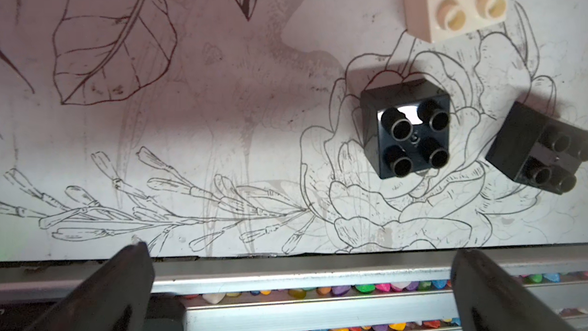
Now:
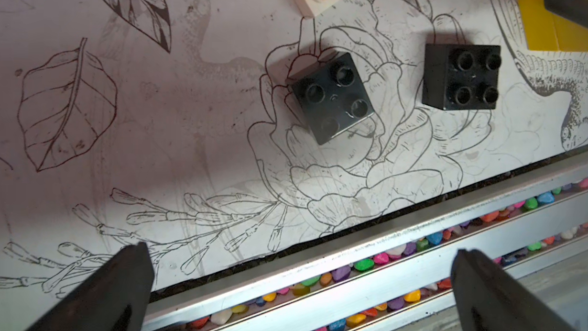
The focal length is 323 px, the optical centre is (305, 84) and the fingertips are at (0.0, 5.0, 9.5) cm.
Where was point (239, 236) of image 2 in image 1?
[257, 230]
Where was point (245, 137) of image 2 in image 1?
[298, 137]
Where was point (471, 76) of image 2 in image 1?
[555, 157]
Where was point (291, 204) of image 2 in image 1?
[320, 215]
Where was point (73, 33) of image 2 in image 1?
out of view
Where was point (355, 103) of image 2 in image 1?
[438, 151]
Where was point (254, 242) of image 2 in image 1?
[270, 240]
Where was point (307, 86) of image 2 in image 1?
[395, 119]
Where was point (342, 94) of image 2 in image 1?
[424, 135]
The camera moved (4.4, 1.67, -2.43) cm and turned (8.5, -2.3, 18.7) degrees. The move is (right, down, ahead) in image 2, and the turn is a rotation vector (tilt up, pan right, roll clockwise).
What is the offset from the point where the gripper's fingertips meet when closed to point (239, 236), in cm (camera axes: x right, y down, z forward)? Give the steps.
Same point in image 1: (257, 230)
Lens distortion: small
Without the rotation = (257, 230) rotated by (-8.5, 2.3, -18.7) degrees = (328, 298)
Disparity in x = 328 - 239 = 89 px
Pixels from centre = 328 - 305 = 23 px
Depth = (focal length * move right - pixels from centre * move ahead) / disparity = (323 * 4.4 - 23 * (-2.43)) / 89 = (1421.2 - (-55.89)) / 89 = 1477.09 / 89 = 16.6 cm
Right of the camera: about -3.4 cm
Down from the camera: about 7.3 cm
Offset = (right, down, depth) - fingertips = (-3.4, 7.3, 16.6) - (0.0, 5.0, 9.5) = (-3.4, 2.3, 7.1) cm
Between the fingers? no
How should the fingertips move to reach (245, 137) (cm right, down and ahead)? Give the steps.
Same point in image 1: (298, 137)
Lens distortion: small
Without the rotation = (298, 137) rotated by (-8.5, 2.3, -18.7) degrees = (337, 184)
Disparity in x = 337 - 245 = 92 px
Pixels from centre = 337 - 305 = 32 px
Depth = (focal length * move right - pixels from centre * move ahead) / disparity = (323 * 4.4 - 32 * (-2.43)) / 92 = (1421.2 - (-77.76)) / 92 = 1498.96 / 92 = 16.3 cm
Right of the camera: about -3.0 cm
Down from the camera: about 2.5 cm
Offset = (right, down, depth) - fingertips = (-3.0, 2.5, 16.3) - (0.0, 5.0, 9.5) = (-3.0, -2.5, 6.8) cm
Between the fingers? no
